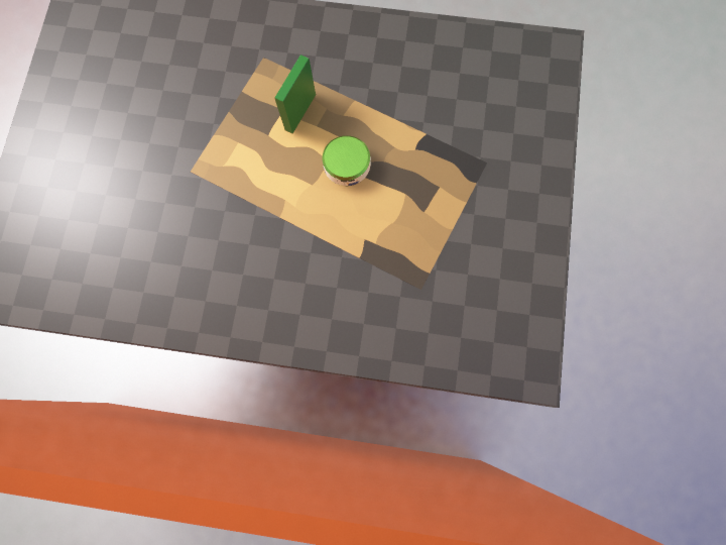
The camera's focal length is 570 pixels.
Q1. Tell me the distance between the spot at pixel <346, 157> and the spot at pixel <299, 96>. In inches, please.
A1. 5.3

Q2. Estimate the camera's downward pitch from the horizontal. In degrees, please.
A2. 76

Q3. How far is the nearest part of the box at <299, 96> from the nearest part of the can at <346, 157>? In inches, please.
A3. 3.0

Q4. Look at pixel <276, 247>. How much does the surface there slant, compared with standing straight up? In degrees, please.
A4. 90

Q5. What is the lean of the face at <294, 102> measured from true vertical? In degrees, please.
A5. 0

